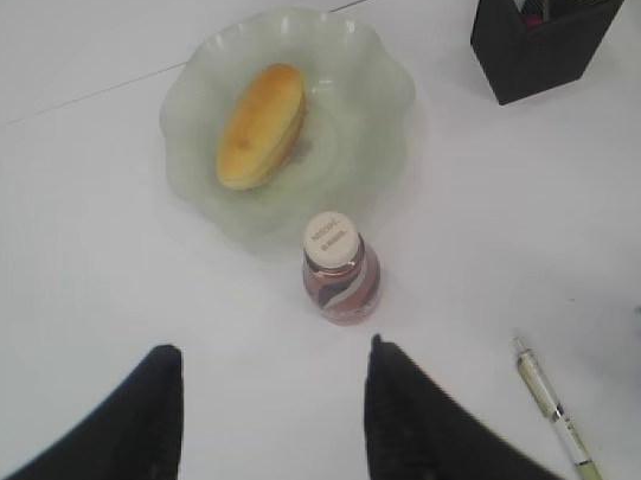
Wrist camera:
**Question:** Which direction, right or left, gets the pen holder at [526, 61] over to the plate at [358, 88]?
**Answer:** Left

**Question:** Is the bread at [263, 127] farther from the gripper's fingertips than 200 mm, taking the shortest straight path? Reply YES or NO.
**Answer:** YES

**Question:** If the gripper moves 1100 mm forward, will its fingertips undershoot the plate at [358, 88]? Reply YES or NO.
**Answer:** NO

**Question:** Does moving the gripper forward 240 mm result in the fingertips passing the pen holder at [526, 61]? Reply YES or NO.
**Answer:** NO

